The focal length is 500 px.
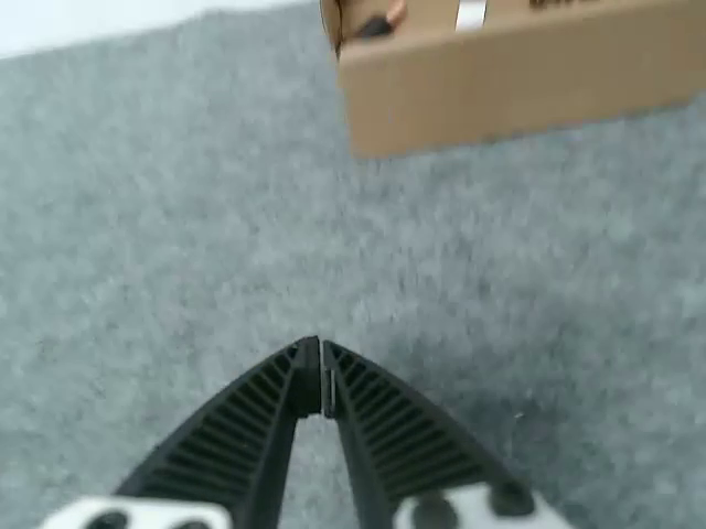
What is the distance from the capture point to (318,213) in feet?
0.862

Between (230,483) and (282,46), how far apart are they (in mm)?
344

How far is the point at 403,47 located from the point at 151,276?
0.540 feet

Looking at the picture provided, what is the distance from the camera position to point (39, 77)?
0.389 metres

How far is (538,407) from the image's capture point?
18.9 cm

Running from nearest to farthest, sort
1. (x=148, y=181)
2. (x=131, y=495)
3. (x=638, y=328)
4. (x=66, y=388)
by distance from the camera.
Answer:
(x=131, y=495), (x=638, y=328), (x=66, y=388), (x=148, y=181)

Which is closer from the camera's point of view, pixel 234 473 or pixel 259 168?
pixel 234 473

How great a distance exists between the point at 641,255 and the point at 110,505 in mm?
224

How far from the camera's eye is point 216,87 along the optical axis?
1.126 feet

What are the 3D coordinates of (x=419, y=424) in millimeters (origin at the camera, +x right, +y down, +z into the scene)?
(13, 31, 96)

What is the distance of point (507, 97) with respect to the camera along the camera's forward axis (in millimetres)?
254

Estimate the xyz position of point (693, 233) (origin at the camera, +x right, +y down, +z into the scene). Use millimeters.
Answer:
(153, -14, 224)

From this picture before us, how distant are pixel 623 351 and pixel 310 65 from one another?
0.867 ft

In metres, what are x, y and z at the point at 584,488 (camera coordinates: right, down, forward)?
(0.080, 0.077, 0.171)

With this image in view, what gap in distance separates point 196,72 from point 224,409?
0.318 m

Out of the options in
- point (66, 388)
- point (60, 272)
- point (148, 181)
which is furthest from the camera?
point (148, 181)

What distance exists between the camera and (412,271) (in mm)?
233

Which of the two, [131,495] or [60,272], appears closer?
[131,495]

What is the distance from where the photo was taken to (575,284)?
217 millimetres

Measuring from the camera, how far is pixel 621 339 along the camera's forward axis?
0.654 ft

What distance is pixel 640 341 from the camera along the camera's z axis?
0.650 feet

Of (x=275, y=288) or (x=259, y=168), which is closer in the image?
(x=275, y=288)

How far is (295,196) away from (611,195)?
16.0 cm
